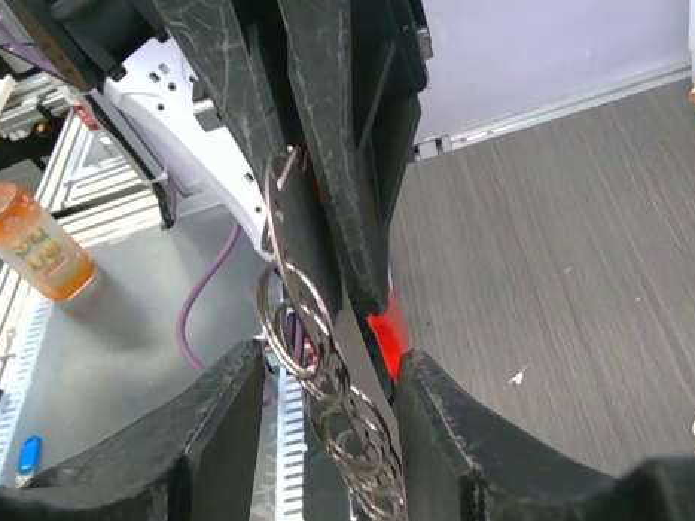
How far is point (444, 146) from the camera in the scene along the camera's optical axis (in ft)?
2.65

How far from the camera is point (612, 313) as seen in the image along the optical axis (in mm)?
565

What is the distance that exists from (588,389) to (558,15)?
1.470 ft

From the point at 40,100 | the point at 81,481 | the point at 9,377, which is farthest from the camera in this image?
the point at 40,100

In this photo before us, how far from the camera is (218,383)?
4.56 inches

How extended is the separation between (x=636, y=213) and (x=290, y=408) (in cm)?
38.2

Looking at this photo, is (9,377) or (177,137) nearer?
(177,137)

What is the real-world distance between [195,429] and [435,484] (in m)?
0.04

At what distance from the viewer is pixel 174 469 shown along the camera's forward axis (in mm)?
78

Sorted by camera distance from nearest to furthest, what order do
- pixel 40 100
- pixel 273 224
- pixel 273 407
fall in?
pixel 273 224 → pixel 273 407 → pixel 40 100

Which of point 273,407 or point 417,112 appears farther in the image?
point 273,407

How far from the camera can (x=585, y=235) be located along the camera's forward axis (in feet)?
2.06

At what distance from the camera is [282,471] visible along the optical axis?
57.5 centimetres

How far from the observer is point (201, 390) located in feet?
0.37

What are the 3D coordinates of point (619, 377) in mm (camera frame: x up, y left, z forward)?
(-96, -223, 526)

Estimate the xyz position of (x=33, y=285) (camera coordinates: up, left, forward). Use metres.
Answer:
(-0.031, 0.400, 0.811)

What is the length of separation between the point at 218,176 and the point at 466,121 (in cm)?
44.6

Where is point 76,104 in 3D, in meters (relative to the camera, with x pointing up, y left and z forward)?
(0.242, 0.423, 1.005)

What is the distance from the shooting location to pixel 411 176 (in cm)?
76.9

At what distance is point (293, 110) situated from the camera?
157mm

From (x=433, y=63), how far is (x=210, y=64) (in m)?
0.68

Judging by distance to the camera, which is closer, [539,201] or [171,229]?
[539,201]

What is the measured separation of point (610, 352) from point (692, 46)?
1.100ft
